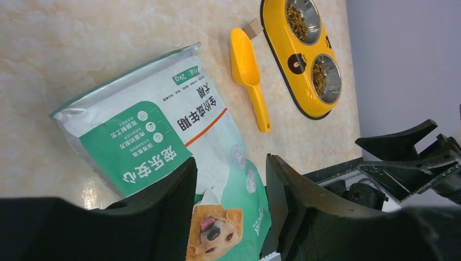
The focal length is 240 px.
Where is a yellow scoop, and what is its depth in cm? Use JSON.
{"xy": [245, 70], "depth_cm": 48.8}
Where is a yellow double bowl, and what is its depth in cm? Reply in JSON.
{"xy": [298, 53], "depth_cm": 58.1}
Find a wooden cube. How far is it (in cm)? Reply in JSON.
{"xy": [251, 29], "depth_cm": 52.1}
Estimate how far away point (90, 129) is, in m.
0.267
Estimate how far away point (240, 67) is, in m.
0.478
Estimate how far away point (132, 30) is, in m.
0.400
